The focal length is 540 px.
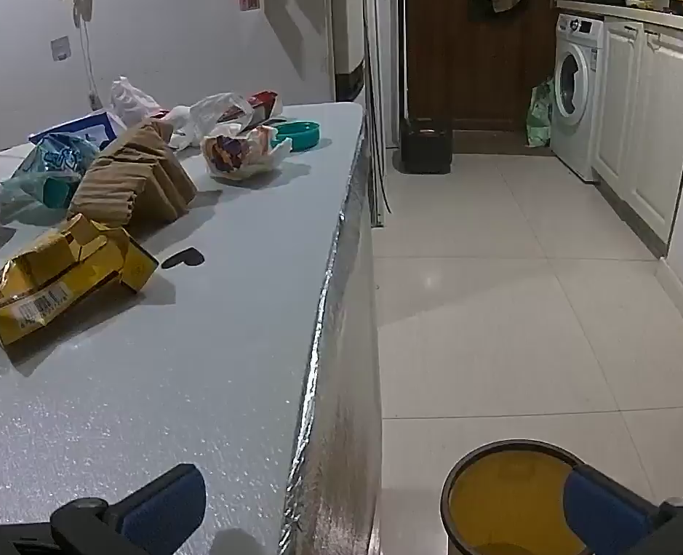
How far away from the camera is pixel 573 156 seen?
258.6 cm

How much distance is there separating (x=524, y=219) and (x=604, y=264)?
44.5cm

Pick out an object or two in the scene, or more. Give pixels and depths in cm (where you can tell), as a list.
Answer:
- crumpled wrapper (239, 153): 40.6 cm
- yellow box (66, 278): 26.7 cm
- teal lid (302, 134)
- grey table (94, 394): 21.2 cm
- yellow bin (509, 532): 87.0 cm

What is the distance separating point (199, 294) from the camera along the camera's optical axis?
278 millimetres

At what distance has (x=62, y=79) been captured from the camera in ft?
3.858

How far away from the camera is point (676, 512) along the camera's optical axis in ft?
0.258

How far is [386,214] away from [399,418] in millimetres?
1167

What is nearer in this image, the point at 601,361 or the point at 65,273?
the point at 65,273

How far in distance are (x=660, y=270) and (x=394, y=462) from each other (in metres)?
1.216

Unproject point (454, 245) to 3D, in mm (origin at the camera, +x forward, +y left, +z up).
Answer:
(1957, -411, 120)

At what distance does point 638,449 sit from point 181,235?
1.121 m

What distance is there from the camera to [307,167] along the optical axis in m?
0.445

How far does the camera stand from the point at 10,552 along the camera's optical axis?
0.067m

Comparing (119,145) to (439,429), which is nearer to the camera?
(119,145)

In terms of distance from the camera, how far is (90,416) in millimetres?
201

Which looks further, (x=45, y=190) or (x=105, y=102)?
(x=105, y=102)

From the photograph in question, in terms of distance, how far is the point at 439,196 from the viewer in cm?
237.6

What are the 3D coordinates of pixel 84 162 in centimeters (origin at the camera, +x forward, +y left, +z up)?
(42.4, 22.0, 10.3)
